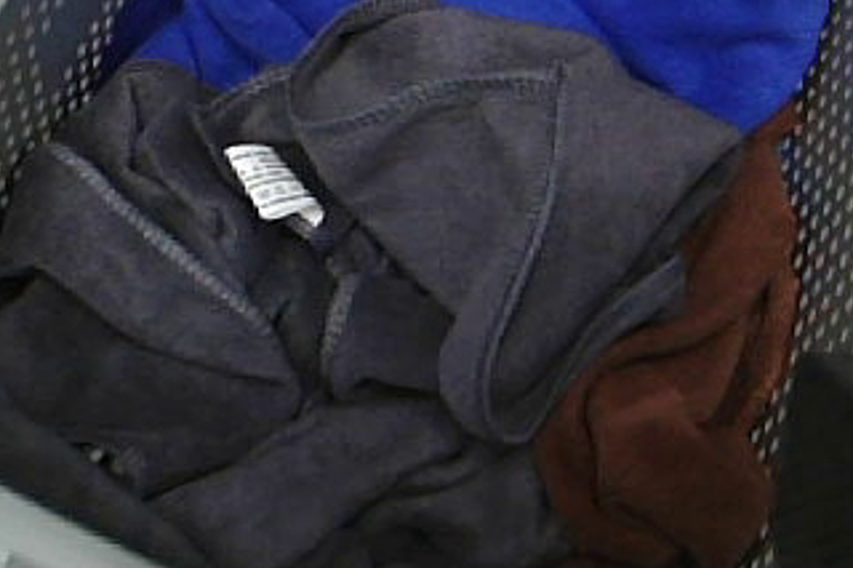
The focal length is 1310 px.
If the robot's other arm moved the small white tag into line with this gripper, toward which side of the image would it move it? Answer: right
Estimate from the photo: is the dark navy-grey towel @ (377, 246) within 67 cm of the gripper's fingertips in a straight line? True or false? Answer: true
